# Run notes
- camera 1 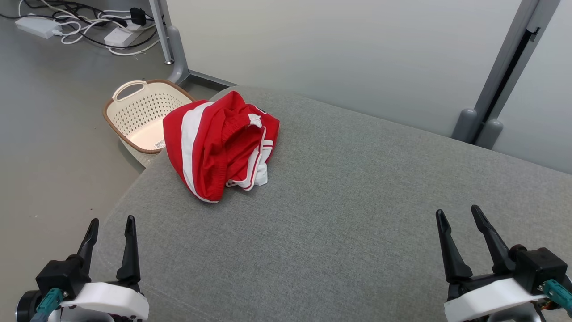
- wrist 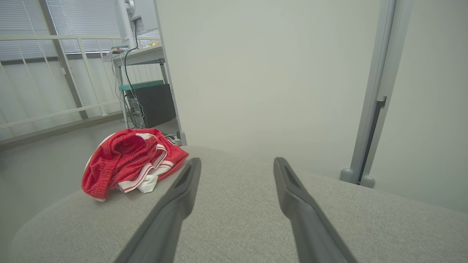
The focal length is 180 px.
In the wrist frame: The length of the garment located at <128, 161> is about 20.8 cm.
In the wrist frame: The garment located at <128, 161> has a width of 14.0 cm.
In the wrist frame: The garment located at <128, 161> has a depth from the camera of 39.0 cm.
